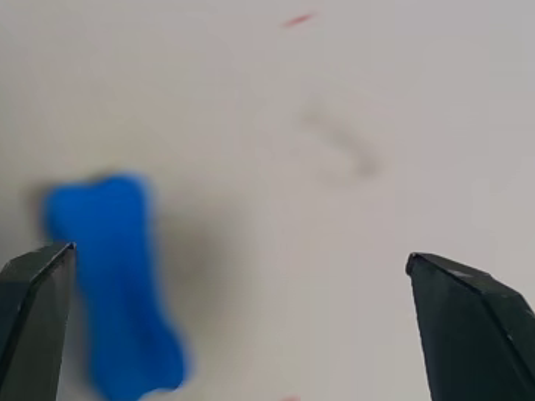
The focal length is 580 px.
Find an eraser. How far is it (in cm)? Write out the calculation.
Location: (117, 289)
Edge pixels: (90, 181), (138, 398)
Apparent size = sqrt((138 - 90)^2 + (398 - 181)^2) = 222 px
True size ≈ 6.9 cm
Depth = focal length * true size / apparent size = 580 * 6.9 / 222 = 18.0 cm
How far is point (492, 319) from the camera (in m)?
0.09
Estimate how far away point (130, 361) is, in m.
0.17
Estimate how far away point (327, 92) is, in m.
0.21
